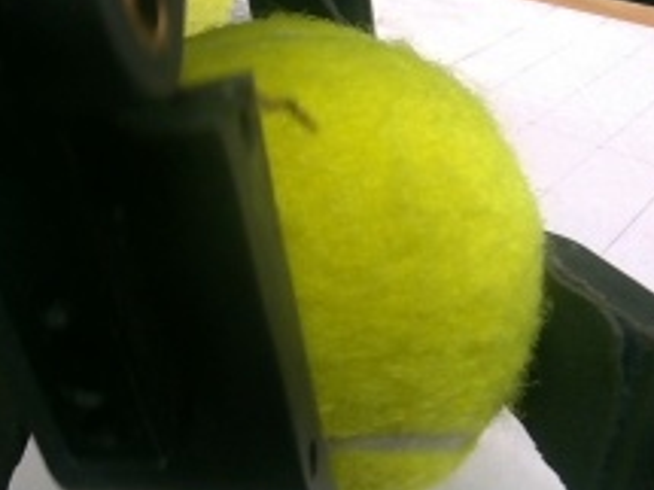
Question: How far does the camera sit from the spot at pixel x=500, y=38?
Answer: It's about 39.0 cm away.

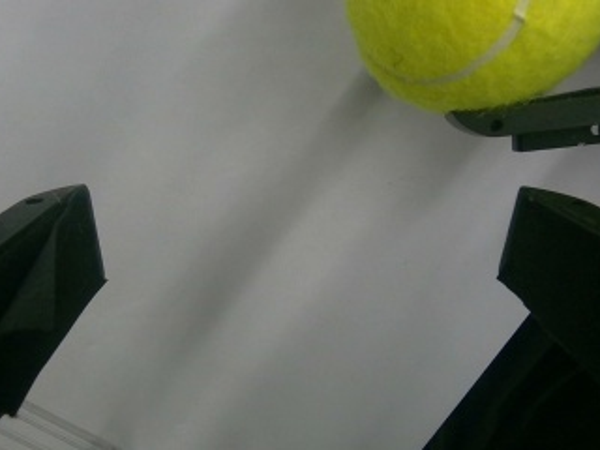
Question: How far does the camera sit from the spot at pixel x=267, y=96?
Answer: It's about 17.0 cm away.

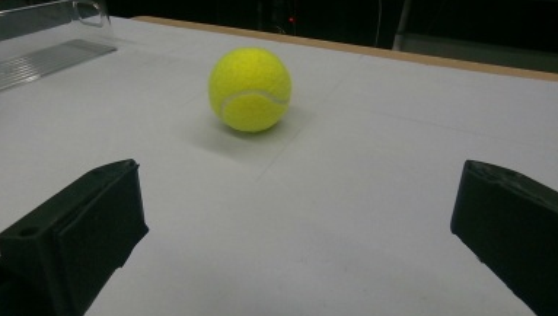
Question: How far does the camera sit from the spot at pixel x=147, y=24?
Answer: It's about 54.4 cm away.

